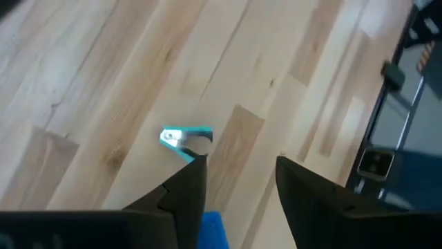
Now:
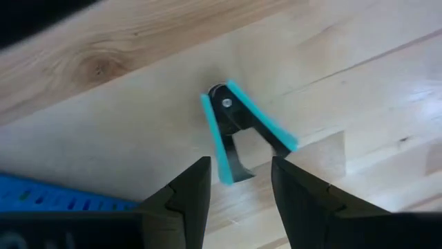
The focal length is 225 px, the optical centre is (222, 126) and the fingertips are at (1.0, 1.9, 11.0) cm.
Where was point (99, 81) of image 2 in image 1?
[118, 168]
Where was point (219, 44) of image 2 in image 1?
[150, 117]
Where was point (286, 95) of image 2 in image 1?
[194, 111]
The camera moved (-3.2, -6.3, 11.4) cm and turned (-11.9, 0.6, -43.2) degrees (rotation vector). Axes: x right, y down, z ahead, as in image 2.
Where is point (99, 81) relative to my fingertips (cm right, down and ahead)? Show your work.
Match in image 1: (118, 168)
Lens distortion: small
With the camera's turn undone = (118, 168) rotated by (11.9, -0.6, 43.2) degrees = (130, 40)
Shift in y = 40 - 81 = -41 px
Pixels from centre = 40 - 126 = -86 px
Depth = (focal length * move down - pixels from centre * move ahead) / shift = (225 * (-6.3) - (-86) * 11.4) / (-41) = (-1417.5 - (-980.4)) / (-41) = -437.1 / (-41) = 10.7 cm
Right of the camera = (x - centre x) * depth / focal length = (99 - 222) * 10.7 / 225 = -5.8 cm
Down from the camera = (y - centre y) * depth / focal length = (81 - 126) * 10.7 / 225 = -2.1 cm
From the fingertips = (right, down, depth) - fingertips = (-5.8, -2.1, 10.7) - (1.0, 1.9, 11.0) = (-6.8, -4.0, -0.3) cm
If I closed now, would that point be between the fingertips? no
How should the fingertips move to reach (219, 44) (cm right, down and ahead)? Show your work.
Match in image 1: (150, 117)
Lens distortion: small
With the camera's turn undone = (150, 117) rotated by (11.9, -0.6, 43.2) degrees = (188, 22)
Shift in x = 188 - 219 = -31 px
Pixels from centre = 188 - 222 = -34 px
Depth = (focal length * move right - pixels from centre * move ahead) / shift = (225 * (-3.2) - (-34) * 11.4) / (-31) = (-720 - (-387.6)) / (-31) = -332.4 / (-31) = 10.7 cm
Right of the camera = (x - centre x) * depth / focal length = (219 - 222) * 10.7 / 225 = -0.1 cm
Down from the camera = (y - centre y) * depth / focal length = (44 - 126) * 10.7 / 225 = -3.9 cm
From the fingertips = (right, down, depth) - fingertips = (-0.1, -3.9, 10.7) - (1.0, 1.9, 11.0) = (-1.1, -5.8, -0.3) cm
If I closed now, would that point be between the fingertips? no
